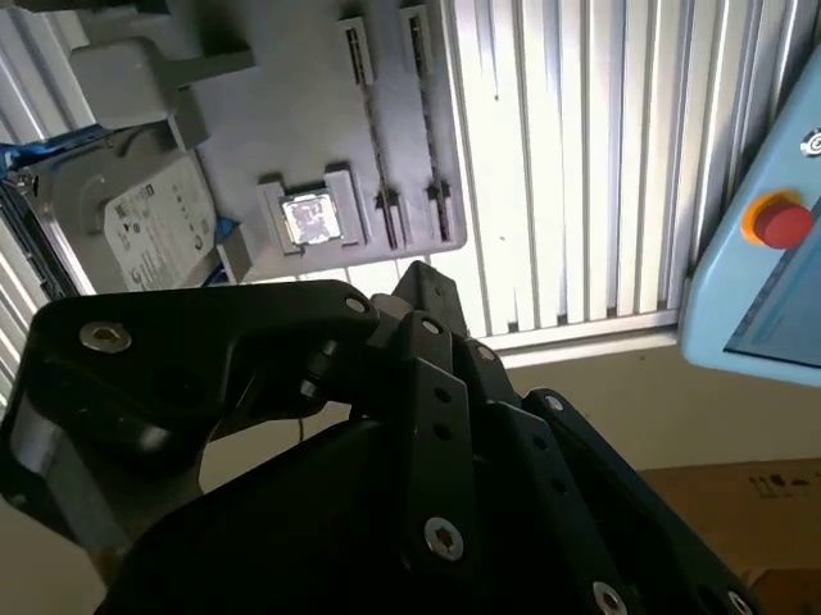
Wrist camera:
<question>What distance is the red button from the camera at (centimeters)?</question>
<answer>31.6</answer>
<question>The red button: how wide (centimeters)?</question>
<answer>3.1</answer>
